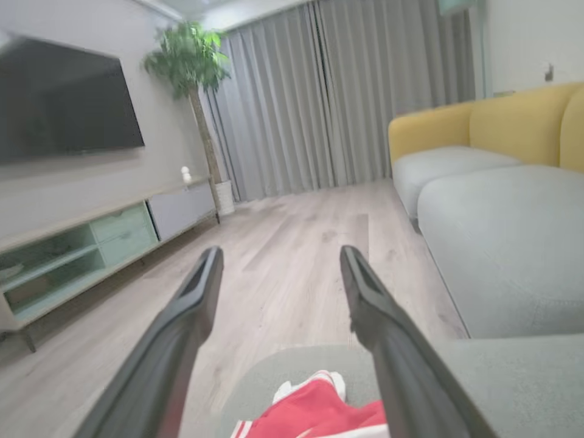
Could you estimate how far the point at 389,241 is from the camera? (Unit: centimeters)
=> 175.9
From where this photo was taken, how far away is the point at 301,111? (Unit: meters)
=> 3.619
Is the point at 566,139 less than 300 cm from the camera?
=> yes
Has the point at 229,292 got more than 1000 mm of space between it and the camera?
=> yes
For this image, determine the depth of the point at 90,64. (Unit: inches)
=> 81.5
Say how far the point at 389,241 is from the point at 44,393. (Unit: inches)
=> 68.5
